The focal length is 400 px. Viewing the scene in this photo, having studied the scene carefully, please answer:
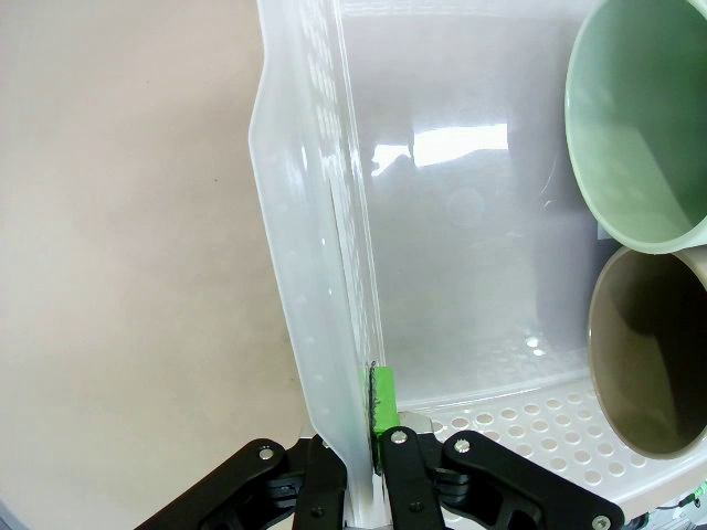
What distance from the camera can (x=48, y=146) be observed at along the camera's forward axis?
5.77 inches

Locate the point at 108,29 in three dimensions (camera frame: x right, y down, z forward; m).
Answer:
(-0.107, -0.106, 0.128)

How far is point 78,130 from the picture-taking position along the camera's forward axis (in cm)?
14.5

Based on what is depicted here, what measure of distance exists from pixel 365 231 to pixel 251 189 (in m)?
0.055

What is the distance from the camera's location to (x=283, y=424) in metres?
0.195

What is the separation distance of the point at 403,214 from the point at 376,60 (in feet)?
0.228

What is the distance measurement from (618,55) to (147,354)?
0.269 metres

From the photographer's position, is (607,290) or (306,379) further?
(607,290)

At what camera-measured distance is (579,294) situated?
19.1 centimetres

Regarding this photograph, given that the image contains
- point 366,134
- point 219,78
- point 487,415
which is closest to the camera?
point 219,78

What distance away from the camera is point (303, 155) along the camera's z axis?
75mm

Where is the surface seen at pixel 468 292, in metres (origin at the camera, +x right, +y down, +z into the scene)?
(0.056, 0.010, 0.190)

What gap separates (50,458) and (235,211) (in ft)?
0.863

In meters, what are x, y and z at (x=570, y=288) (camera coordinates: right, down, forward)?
(0.115, 0.009, 0.190)

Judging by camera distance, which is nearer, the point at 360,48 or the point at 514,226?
the point at 360,48

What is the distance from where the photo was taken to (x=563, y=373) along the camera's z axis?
0.658 ft

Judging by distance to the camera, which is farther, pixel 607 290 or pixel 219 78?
pixel 607 290

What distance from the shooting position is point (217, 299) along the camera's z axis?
0.171 meters

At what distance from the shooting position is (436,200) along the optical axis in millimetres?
175

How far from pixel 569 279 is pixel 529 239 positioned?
35mm

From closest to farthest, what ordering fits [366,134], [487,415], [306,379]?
1. [306,379]
2. [366,134]
3. [487,415]

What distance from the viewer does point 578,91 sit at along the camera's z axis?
0.146m

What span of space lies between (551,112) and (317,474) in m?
0.175
